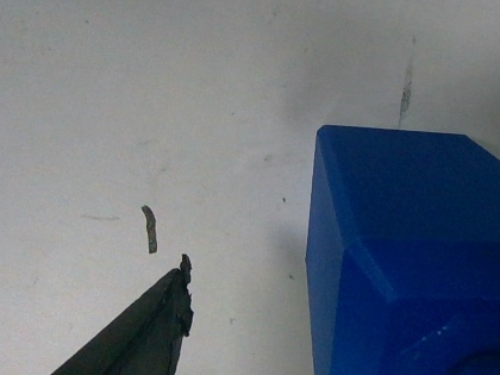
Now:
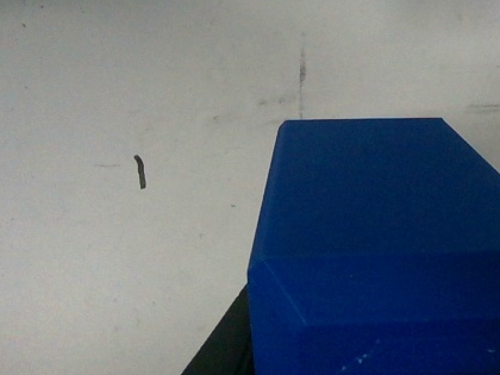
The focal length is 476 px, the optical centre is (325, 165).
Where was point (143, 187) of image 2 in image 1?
[153, 251]
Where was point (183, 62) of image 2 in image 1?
[226, 72]
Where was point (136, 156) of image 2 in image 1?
[145, 207]
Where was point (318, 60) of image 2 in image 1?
[432, 81]
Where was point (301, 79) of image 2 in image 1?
[403, 108]
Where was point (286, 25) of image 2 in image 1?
[389, 24]
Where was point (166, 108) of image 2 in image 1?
[194, 140]
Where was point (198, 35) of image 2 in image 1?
[251, 31]
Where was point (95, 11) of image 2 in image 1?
out of view
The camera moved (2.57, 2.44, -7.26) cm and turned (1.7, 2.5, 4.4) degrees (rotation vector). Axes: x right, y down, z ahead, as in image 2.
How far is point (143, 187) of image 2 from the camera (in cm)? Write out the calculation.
In image 1: (153, 251)
Lens distortion: small
Corrected for the turn = (153, 251) rotated by (-1.7, -2.5, -4.4) degrees = (136, 281)
Disparity in y = 281 − 187 = 94 px
Pixels from centre = 281 − 165 = 116 px
Depth = (focal length × move down − pixels from centre × move ahead) / disparity = (476 × 2.44 − 116 × (-7.26)) / 94 = (1161.44 − (-842.16)) / 94 = 2003.6 / 94 = 21.3 cm
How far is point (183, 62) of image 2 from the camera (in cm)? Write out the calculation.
In image 1: (226, 72)
Lens distortion: small
Corrected for the turn = (226, 72) rotated by (-1.7, -2.5, -4.4) degrees = (198, 94)
Disparity in y = 94 − 62 = 32 px
Pixels from centre = 94 − 165 = -71 px
Depth = (focal length × move down − pixels from centre × move ahead) / disparity = (476 × 2.44 − (-71) × (-7.26)) / 32 = (1161.44 − 515.46) / 32 = 645.98 / 32 = 20.2 cm
